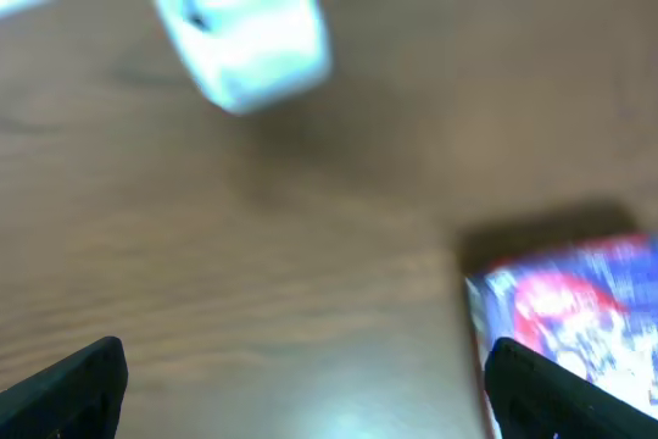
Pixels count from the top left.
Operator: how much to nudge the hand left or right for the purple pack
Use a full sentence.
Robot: The lateral shift required before the jaws line up with the purple pack is 14.9 centimeters right.
